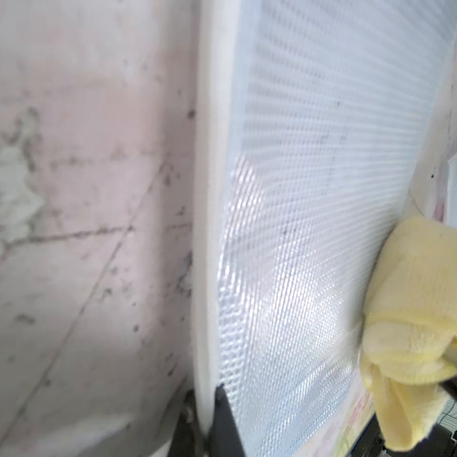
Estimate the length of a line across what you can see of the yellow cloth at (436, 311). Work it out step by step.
Actual size ≈ 10.6 cm
Opposite edges: (428, 433), (443, 224)
Apparent size = √((443 − 428)² + (433 − 224)²) = 210 px
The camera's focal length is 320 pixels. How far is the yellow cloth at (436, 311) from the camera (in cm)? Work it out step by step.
Depth = focal length × actual size ÷ apparent size = 320 × 10.6 ÷ 210 = 16.2 cm
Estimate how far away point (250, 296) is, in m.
0.093
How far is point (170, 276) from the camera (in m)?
0.069
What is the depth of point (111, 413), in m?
0.069
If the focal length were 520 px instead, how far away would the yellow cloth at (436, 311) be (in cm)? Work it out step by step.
Depth = focal length × actual size ÷ apparent size = 520 × 10.6 ÷ 210 = 26.2 cm
